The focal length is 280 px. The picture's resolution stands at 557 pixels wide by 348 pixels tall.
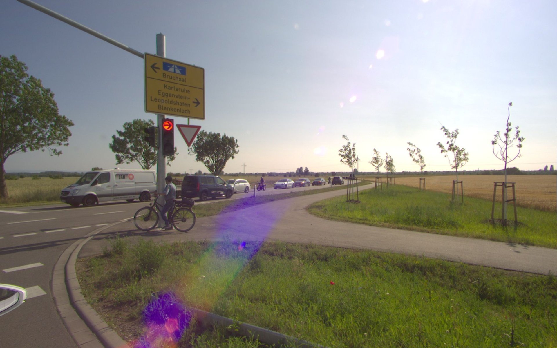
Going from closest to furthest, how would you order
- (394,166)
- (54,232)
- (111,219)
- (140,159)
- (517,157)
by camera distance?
(54,232) → (111,219) → (517,157) → (140,159) → (394,166)

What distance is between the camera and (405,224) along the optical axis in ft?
36.3

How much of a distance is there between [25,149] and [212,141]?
919 inches

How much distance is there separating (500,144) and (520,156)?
1.11 meters

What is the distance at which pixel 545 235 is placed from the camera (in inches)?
401

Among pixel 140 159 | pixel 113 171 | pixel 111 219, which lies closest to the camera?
pixel 111 219

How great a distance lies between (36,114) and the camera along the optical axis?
25170 mm

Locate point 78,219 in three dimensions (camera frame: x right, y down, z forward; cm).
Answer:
(-780, 151, 1109)

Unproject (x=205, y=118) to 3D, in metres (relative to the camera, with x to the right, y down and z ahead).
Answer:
(-2.61, -2.08, 10.15)

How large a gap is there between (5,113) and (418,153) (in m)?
42.9

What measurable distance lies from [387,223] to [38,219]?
46.1 feet

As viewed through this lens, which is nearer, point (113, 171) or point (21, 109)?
point (113, 171)

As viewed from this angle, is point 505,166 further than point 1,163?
No

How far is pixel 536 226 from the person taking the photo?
11478 mm

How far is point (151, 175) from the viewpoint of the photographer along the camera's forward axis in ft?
69.2

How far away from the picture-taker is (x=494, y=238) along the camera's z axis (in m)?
8.93

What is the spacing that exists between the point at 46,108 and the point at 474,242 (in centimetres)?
3471

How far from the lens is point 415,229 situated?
10346 millimetres

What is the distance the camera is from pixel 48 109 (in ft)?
85.1

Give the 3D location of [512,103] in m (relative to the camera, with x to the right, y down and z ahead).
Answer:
(10.33, -3.20, 12.61)

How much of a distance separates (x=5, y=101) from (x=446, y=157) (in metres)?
36.3

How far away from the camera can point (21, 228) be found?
9101mm

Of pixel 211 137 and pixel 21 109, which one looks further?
pixel 211 137
